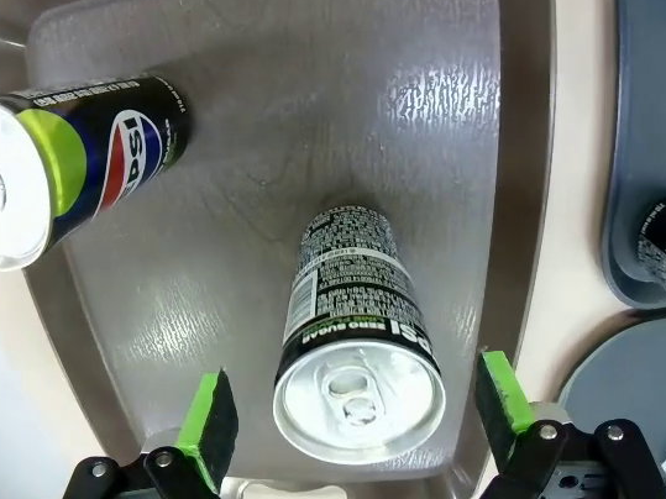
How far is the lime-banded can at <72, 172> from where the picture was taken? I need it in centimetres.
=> 10.8 cm.
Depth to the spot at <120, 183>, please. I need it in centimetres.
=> Depth: 14.2 cm.
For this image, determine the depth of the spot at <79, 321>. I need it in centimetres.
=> About 26.0 cm from the camera.
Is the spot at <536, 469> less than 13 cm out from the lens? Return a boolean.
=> True
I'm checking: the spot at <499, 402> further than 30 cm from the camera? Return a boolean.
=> False
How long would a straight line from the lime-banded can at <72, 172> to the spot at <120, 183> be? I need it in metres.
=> My estimate is 0.035 m.
